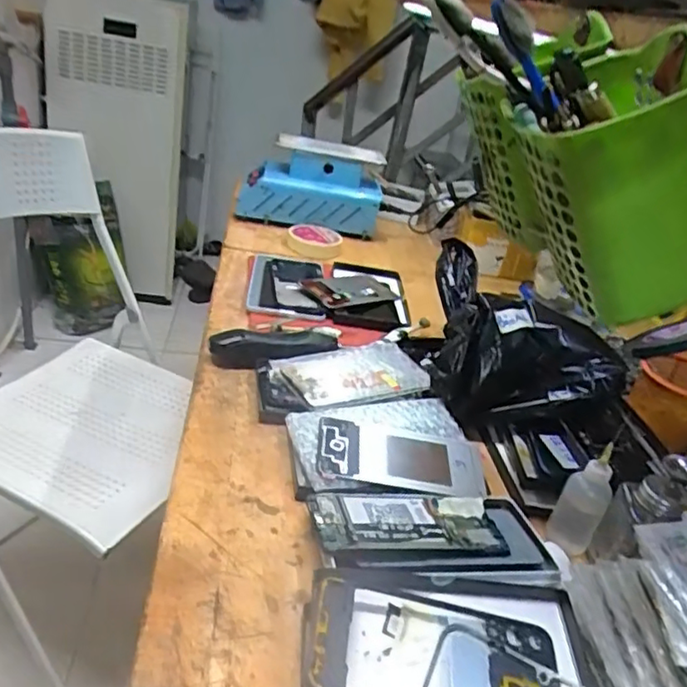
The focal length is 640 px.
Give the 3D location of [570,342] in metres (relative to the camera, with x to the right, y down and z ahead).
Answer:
(0.219, -0.001, 0.615)

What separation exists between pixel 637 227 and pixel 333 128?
59.29 inches

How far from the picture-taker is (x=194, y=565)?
1.492ft

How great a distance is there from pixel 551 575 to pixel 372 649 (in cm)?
15.7

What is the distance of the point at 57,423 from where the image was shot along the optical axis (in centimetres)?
97.8

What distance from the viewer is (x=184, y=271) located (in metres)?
2.14

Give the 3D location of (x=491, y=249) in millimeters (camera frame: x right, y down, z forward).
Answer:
(223, -142, 958)

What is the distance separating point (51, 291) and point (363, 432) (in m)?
1.48

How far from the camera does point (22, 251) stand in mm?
1711

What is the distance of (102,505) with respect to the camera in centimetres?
84.3

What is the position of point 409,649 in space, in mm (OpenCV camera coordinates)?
(42, 194, 403)

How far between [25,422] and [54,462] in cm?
9.7

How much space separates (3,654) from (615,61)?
1.17m

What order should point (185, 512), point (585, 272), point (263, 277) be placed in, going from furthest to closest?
point (263, 277), point (185, 512), point (585, 272)

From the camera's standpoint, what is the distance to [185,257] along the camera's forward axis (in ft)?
7.52

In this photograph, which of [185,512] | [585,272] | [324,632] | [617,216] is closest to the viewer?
[617,216]

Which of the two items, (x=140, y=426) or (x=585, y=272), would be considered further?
(x=140, y=426)

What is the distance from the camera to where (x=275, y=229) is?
1.00 meters

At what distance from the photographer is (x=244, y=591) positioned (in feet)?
1.46

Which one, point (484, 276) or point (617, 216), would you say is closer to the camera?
point (617, 216)

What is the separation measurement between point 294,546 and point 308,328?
0.997ft

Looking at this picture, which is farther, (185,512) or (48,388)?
(48,388)

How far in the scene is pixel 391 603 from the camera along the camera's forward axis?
0.42 metres
